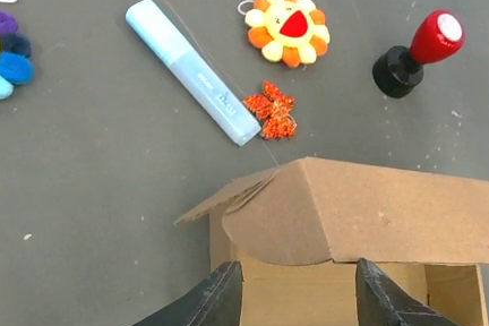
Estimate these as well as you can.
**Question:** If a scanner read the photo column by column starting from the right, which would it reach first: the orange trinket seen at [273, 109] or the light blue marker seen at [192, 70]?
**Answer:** the orange trinket

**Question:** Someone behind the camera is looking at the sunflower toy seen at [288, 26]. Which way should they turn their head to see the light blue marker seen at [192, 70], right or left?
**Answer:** left

